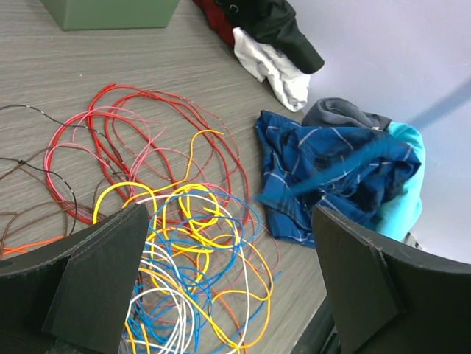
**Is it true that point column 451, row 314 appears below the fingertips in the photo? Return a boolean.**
True

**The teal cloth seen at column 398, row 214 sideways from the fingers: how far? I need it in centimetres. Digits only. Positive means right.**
25.9

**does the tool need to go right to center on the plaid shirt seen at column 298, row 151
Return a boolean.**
True

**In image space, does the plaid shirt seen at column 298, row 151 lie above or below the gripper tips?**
Above

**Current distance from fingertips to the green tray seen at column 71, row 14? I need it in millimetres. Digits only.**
386

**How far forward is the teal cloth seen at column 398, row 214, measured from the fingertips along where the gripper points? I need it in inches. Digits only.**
6.3

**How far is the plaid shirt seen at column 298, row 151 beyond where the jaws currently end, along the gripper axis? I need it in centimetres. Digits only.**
24.4

